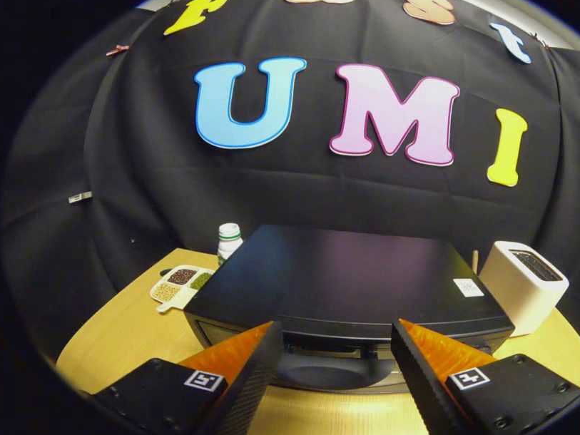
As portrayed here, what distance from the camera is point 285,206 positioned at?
0.683 metres

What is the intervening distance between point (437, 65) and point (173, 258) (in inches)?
41.73

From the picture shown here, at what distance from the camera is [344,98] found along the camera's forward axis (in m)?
0.556

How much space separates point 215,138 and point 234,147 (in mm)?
72

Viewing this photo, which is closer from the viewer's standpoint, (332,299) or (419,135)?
(332,299)

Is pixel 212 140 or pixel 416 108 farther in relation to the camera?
pixel 212 140

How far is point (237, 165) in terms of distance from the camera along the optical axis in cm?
66.4

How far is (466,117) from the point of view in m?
0.501

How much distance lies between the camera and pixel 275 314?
7.19 inches

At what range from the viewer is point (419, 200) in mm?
607

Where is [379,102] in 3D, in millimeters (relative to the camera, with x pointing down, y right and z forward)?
(-373, 226, 542)

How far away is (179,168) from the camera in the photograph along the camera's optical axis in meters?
0.692

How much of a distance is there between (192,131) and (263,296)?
65.4cm

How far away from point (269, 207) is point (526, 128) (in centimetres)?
98.8

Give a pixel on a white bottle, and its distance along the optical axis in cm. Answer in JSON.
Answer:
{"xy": [228, 240], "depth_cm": 41.6}

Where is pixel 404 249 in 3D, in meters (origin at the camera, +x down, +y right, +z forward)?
(0.051, 0.156, 0.289)

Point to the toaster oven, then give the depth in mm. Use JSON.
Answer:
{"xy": [342, 283], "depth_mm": 223}

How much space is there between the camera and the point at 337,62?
52.2cm

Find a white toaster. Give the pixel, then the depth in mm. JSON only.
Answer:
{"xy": [523, 287], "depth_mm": 239}

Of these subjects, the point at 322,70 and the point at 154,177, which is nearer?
the point at 322,70
